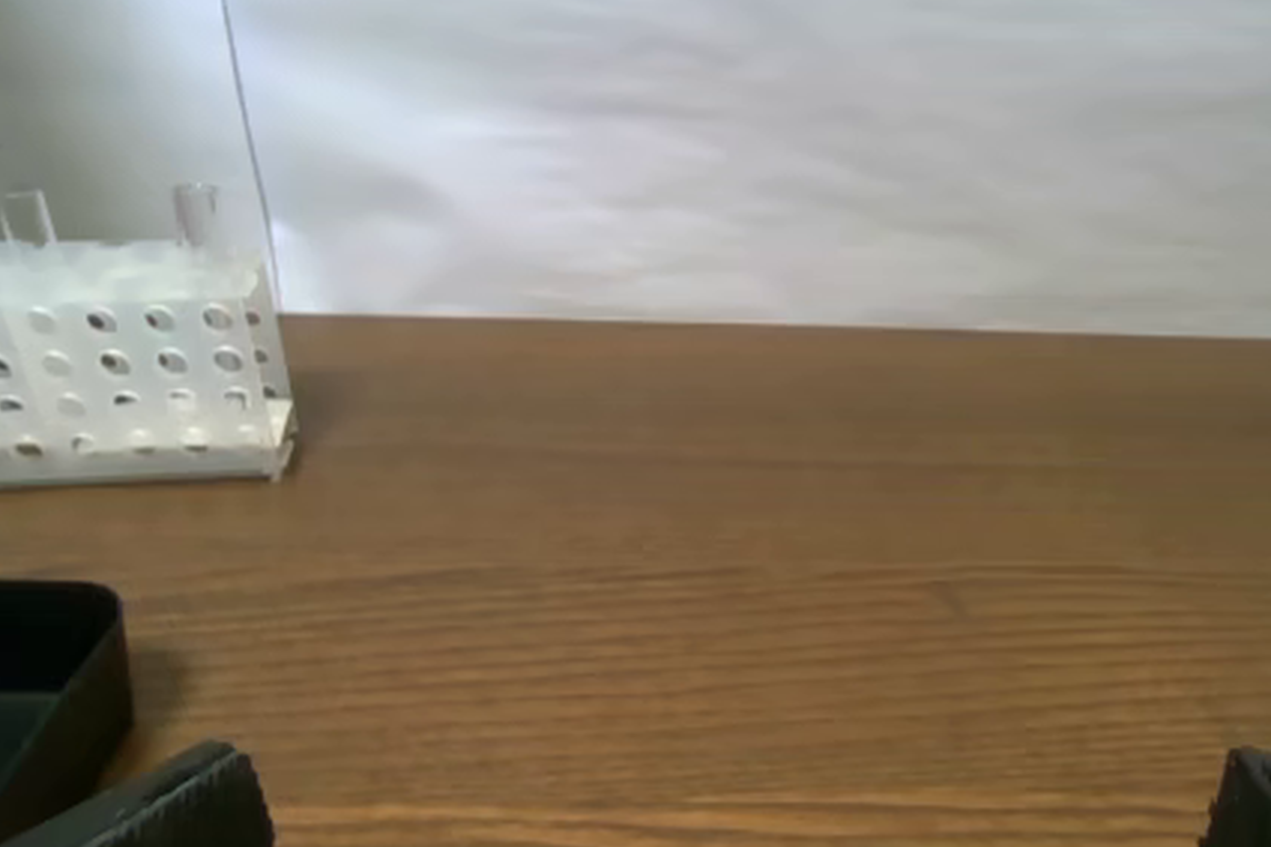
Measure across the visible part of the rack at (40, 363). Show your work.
Real size ≈ 10.3 cm
Edges: (29, 244), (43, 483)
Size in pixels = √((43 - 29)² + (483 - 244)²) = 239 px
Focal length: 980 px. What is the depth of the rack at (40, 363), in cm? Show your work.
Depth = focal length × real size / size in pixels = 980 × 10.3 / 239 = 42.2 cm
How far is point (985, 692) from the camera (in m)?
0.365
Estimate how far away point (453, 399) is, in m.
0.524
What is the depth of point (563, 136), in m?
0.562
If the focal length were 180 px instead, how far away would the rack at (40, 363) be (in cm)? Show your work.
Depth = focal length × real size / size in pixels = 180 × 10.3 / 239 = 7.8 cm
